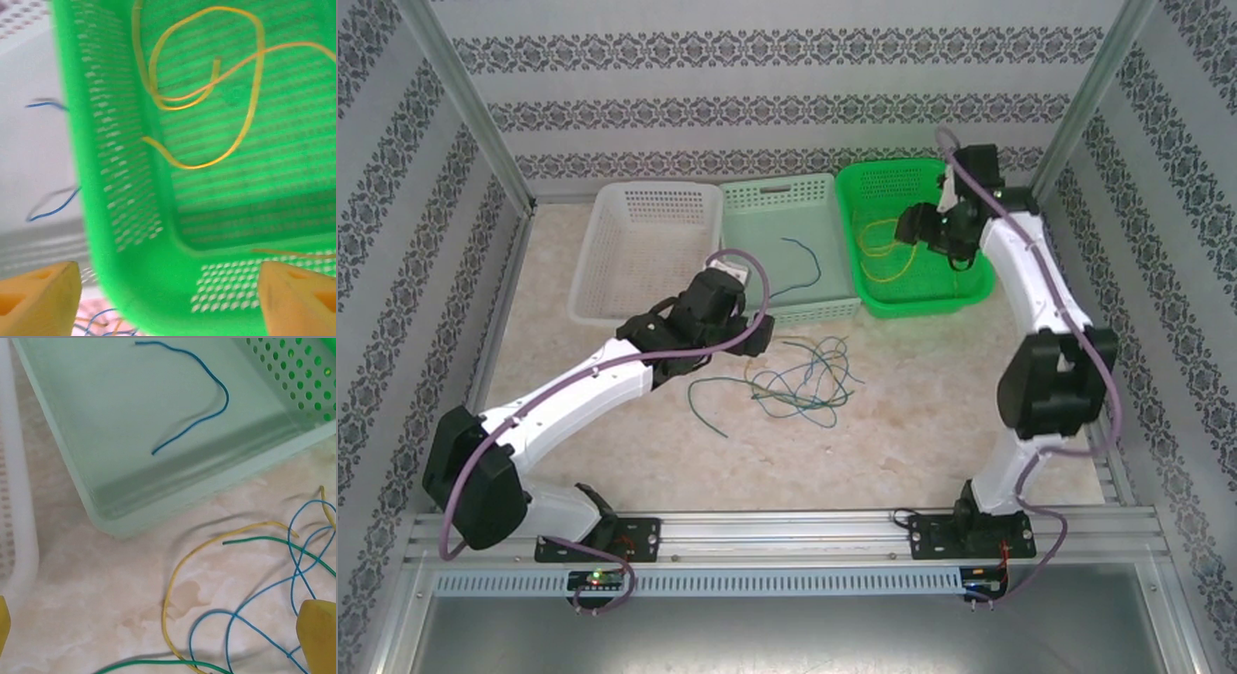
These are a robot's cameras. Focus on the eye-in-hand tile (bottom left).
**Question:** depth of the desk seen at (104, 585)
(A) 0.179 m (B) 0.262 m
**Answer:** (B) 0.262 m

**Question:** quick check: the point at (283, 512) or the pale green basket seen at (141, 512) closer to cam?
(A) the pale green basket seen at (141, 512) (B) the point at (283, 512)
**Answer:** (A) the pale green basket seen at (141, 512)

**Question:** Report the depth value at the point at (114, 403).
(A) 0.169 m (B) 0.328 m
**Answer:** (B) 0.328 m

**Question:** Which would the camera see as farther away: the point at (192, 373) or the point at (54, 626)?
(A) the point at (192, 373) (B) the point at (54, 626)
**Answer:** (A) the point at (192, 373)

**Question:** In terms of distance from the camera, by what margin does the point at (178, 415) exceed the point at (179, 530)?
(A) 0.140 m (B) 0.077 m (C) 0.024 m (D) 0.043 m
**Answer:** (D) 0.043 m

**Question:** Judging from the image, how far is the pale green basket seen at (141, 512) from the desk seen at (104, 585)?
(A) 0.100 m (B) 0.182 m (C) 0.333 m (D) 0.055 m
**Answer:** (A) 0.100 m

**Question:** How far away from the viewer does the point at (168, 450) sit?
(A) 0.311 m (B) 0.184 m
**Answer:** (A) 0.311 m

